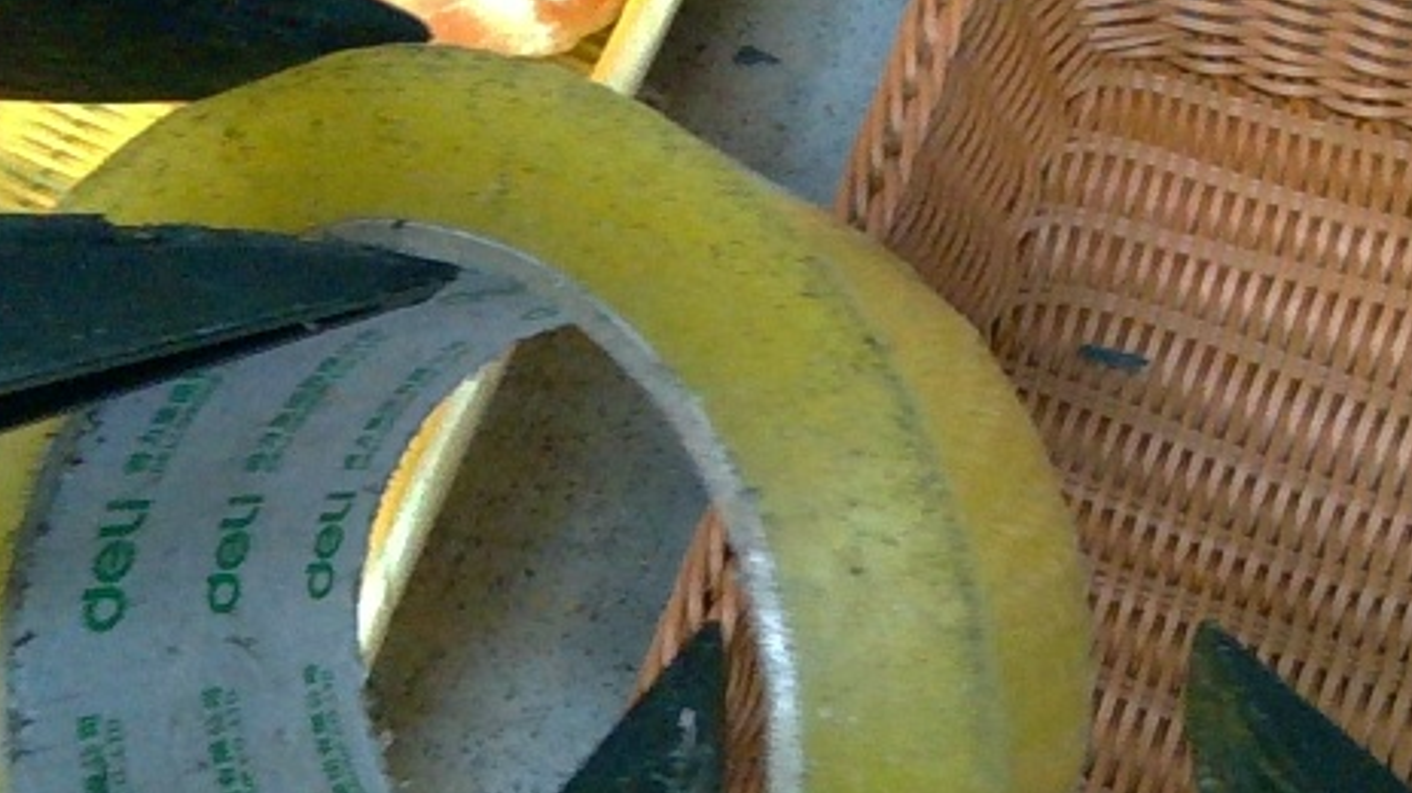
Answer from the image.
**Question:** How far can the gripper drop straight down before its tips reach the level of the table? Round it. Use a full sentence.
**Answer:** To bring its tips level with the table, the hand must descend 19cm.

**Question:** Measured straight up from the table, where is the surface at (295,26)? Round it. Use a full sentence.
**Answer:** Relative to the table, the height of the surface at (295,26) is 21cm.

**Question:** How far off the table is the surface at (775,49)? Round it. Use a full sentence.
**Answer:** Relative to the table, the height of the surface at (775,49) is 0cm.

